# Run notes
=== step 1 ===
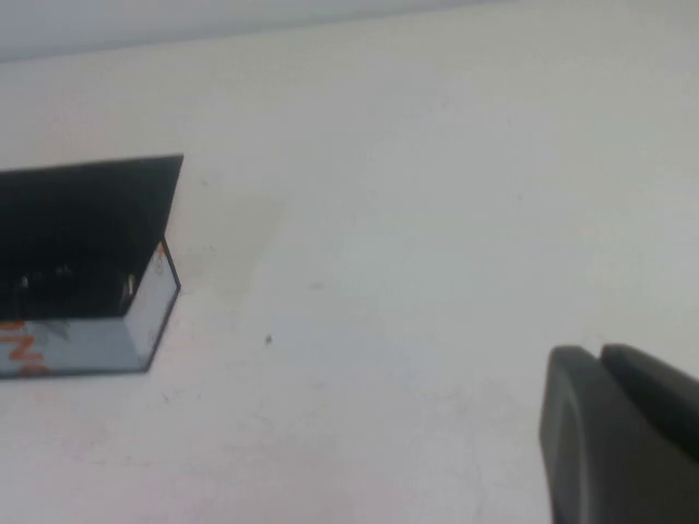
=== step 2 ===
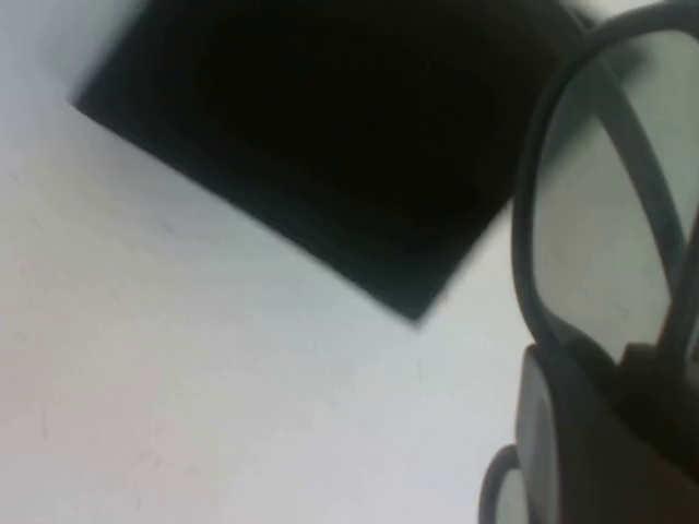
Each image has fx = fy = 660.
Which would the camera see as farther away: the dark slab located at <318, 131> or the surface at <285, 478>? Looks like the surface at <285, 478>.
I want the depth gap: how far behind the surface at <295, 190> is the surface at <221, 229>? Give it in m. The surface at <221, 229> sits 0.039 metres further back.
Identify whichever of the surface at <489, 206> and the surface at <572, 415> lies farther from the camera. It would be the surface at <489, 206>.
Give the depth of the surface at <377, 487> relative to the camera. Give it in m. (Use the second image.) Somewhere near 0.297 metres.
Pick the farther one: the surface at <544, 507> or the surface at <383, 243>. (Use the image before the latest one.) Farther: the surface at <383, 243>
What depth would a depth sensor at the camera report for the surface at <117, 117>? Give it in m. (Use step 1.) It's 0.616 metres away.
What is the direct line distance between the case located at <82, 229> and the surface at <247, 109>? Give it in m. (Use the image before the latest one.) 0.252 metres or so.
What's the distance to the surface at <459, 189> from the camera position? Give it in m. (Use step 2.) I'd say 0.244 metres.
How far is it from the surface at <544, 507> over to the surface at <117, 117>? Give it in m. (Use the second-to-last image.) Best guess: 0.512 metres.
